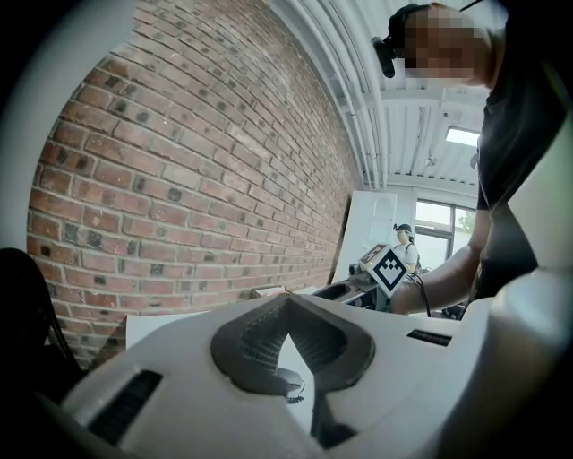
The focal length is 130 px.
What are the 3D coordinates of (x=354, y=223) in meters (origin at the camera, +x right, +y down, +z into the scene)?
(0.855, -0.034, 1.579)

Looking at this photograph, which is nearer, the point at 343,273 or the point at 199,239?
the point at 199,239

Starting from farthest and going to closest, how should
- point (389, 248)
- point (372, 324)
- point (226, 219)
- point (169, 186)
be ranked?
point (226, 219) → point (169, 186) → point (389, 248) → point (372, 324)

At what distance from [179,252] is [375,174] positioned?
104.83 inches

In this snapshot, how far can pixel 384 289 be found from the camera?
0.18 meters

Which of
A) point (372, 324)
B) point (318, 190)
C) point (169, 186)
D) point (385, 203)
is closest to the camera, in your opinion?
point (372, 324)

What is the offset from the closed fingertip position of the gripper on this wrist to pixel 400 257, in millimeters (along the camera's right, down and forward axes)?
(190, 1, 79)

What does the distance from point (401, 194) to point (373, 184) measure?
659 mm

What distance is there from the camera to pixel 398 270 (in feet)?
0.60

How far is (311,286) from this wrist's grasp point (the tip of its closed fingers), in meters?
1.27

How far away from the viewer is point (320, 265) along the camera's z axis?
1317 mm

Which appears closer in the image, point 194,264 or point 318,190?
point 194,264

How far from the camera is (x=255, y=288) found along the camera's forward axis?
0.62m

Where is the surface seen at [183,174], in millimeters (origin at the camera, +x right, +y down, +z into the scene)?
(-314, -160, 344)

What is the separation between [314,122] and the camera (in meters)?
0.84

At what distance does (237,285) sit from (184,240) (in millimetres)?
316

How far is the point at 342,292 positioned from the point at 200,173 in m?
0.52

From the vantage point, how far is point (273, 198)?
66.8cm

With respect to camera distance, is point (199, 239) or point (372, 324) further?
point (199, 239)

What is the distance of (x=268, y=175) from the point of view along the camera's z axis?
24.18 inches

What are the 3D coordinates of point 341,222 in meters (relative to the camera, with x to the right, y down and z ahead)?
(0.711, -0.046, 1.639)

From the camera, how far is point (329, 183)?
45.75 inches

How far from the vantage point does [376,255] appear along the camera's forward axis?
208mm

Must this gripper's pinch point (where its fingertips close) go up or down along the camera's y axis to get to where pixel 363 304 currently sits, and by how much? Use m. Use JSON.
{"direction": "down", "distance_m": 0.076}

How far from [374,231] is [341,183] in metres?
0.69

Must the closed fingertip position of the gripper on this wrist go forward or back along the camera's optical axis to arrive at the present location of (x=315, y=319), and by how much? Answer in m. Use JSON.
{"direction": "back", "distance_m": 0.038}

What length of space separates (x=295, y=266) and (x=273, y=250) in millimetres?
299
